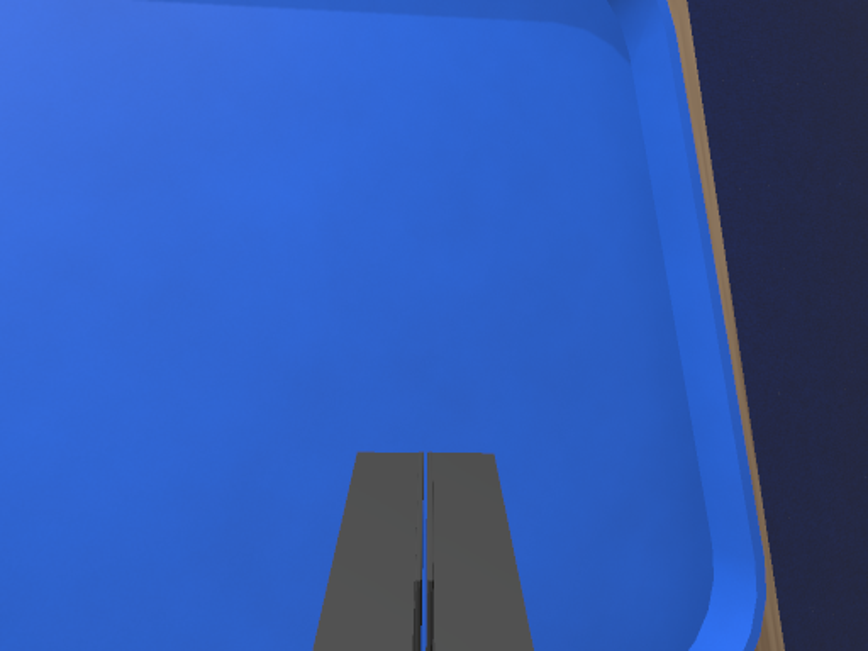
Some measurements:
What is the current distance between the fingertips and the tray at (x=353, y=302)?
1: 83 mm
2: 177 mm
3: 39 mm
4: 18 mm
1
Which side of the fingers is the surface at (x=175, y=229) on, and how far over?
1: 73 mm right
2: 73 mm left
2
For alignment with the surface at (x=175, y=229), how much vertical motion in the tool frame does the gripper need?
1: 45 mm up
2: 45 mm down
1
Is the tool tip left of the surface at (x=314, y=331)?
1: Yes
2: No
2
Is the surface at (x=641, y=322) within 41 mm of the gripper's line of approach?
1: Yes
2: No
2
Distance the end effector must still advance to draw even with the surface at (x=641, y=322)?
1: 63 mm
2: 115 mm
2
